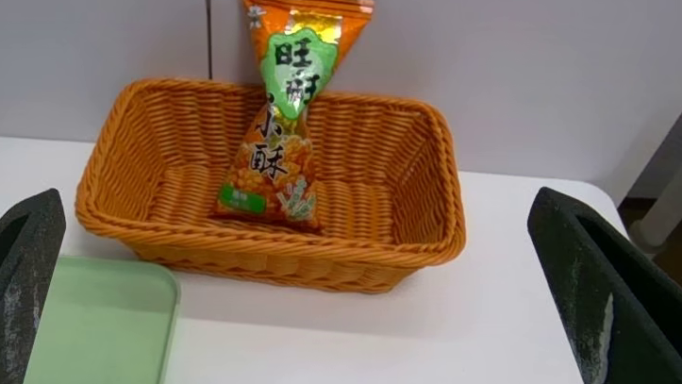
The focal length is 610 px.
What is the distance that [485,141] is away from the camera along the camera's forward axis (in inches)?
25.01

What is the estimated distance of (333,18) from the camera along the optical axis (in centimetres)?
51.5

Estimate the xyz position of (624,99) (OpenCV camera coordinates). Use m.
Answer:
(0.253, -0.082, 0.609)

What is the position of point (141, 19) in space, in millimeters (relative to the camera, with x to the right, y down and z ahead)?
(-176, -152, 527)

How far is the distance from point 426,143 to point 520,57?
4.25 inches

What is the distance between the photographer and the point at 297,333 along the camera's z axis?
487mm

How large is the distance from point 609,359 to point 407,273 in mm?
394

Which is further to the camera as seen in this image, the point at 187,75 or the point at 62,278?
the point at 187,75

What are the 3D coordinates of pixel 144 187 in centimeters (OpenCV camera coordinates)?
(-18.1, -0.5, 54.6)

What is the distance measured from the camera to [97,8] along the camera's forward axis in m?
0.52

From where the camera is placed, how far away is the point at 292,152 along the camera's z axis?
0.50 metres

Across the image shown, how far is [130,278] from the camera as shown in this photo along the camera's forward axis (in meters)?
0.49

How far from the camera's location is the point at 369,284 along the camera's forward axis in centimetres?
50.8

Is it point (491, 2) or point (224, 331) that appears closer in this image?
point (224, 331)

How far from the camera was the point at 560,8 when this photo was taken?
542mm

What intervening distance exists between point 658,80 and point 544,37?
11.8cm

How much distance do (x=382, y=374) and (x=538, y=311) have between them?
0.499ft

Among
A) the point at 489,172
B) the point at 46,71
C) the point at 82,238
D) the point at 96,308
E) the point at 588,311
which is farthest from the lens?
the point at 489,172

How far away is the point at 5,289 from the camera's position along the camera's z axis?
0.08m

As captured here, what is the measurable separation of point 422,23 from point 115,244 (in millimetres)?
327

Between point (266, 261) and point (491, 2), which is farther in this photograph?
point (491, 2)

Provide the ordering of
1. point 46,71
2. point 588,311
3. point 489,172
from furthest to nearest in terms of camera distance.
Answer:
1. point 489,172
2. point 46,71
3. point 588,311

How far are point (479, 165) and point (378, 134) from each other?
0.13 metres
